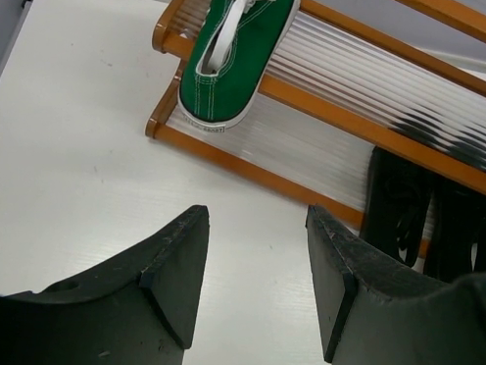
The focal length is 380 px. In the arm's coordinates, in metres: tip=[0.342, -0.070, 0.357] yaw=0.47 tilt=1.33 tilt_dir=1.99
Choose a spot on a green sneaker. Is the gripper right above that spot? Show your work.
Green sneaker: pixel (237, 65)
Where the gripper would land: (208, 302)
Gap right in the picture ≈ 0.003 m
Gap up in the picture ≈ 0.180 m
Picture right, in the arm's axes = (cos(yaw), sin(yaw)) = (cos(0.47), sin(0.47)) = (0.892, 0.453)
Picture up, in the arm's axes = (-sin(yaw), cos(yaw)) = (-0.453, 0.892)
Move = gap right * picture right + gap up * picture up = 0.003 * (0.892, 0.453) + 0.180 * (-0.453, 0.892) = (-0.079, 0.162) m
Goal = tip + move = (0.342, -0.070) + (-0.079, 0.162) = (0.263, 0.092) m
Distance to move = sqrt((-0.079)^2 + 0.162^2) = 0.180 m
Lined up (within 0.02 m)? 0.180 >= 0.02, so no
